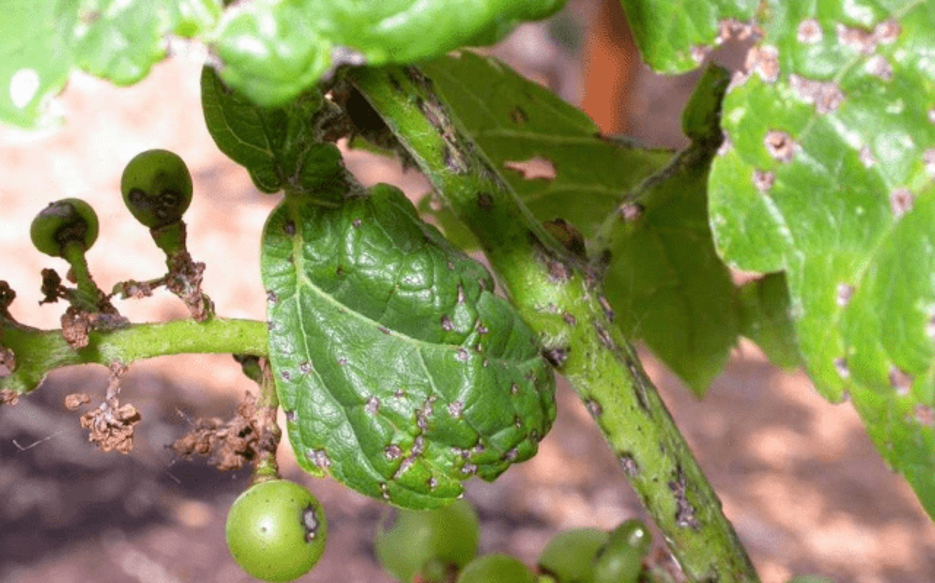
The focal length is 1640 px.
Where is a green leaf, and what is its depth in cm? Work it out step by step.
Pixel: (593, 196)
Edges: (468, 53), (734, 342)
Size in pixels = √((734 − 468)² + (342 − 53)²) = 393 px
Real size ≈ 4.9 cm
Distance from the camera = focal length × real size ÷ size in pixels = 1640 × 4.9 ÷ 393 = 20.4 cm
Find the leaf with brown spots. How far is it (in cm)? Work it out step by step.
Pixel: (396, 351)
Edges: (285, 202), (490, 477)
Size in pixels = √((490 − 285)² + (477 − 202)²) = 343 px
Real size ≈ 3.0 cm
Distance from the camera = focal length × real size ÷ size in pixels = 1640 × 3.0 ÷ 343 = 14.3 cm
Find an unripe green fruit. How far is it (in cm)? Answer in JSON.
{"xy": [157, 187], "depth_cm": 14.7}
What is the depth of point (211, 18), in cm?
11.7
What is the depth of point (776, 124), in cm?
14.0
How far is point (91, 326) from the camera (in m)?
0.144
